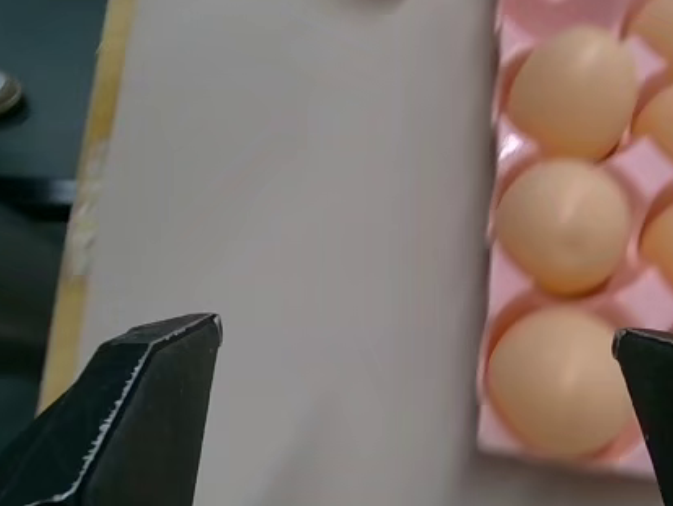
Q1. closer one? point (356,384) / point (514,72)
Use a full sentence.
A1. Between point (514,72) and point (356,384), the nearer to the camera turns out to be point (356,384).

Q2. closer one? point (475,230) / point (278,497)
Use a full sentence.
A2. Between point (278,497) and point (475,230), the nearer to the camera turns out to be point (278,497).

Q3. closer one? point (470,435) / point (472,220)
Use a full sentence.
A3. Between point (472,220) and point (470,435), the nearer to the camera turns out to be point (470,435).

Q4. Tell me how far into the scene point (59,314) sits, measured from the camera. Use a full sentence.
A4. The range from the camera to point (59,314) is 19.5cm.

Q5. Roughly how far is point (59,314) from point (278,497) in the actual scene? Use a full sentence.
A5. The direct distance between point (59,314) and point (278,497) works out to 8.6cm.

